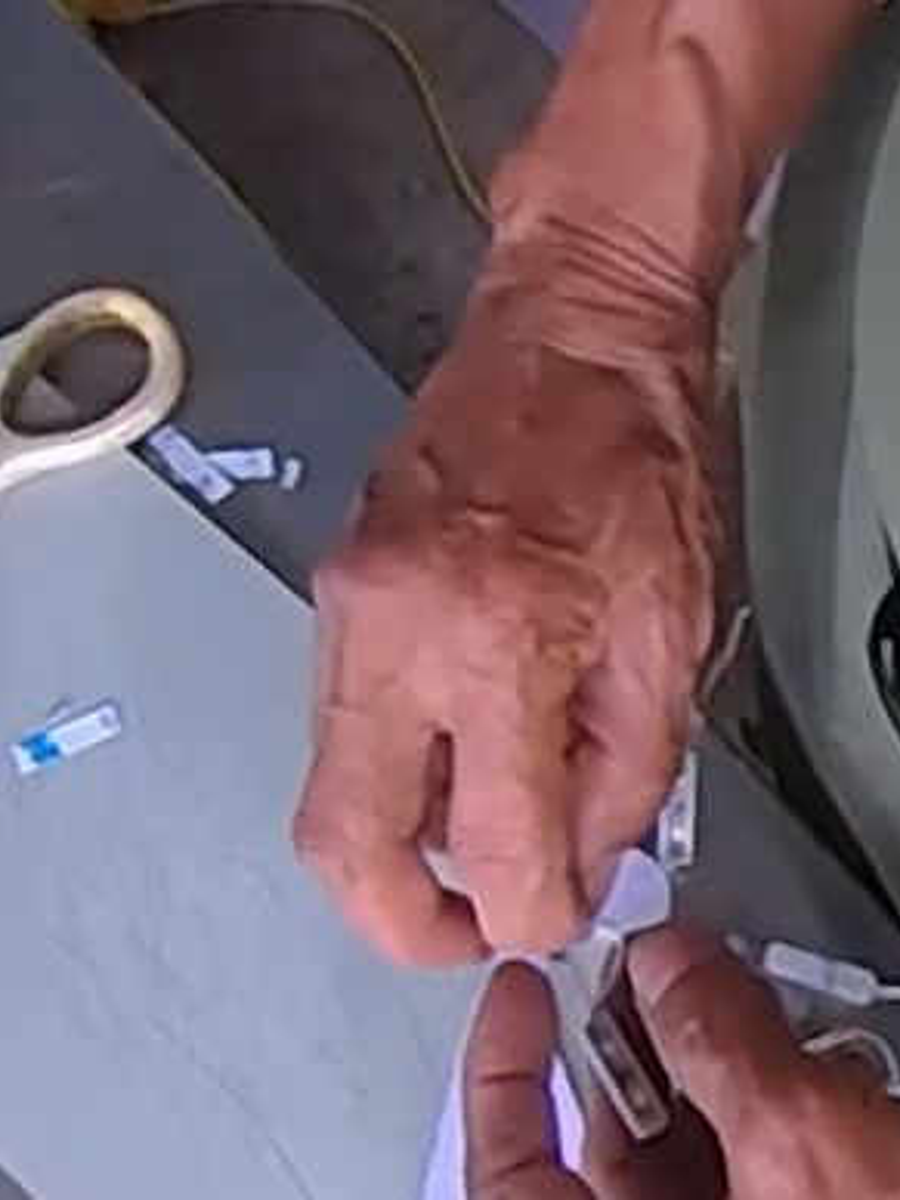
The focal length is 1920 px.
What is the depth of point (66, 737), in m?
0.454
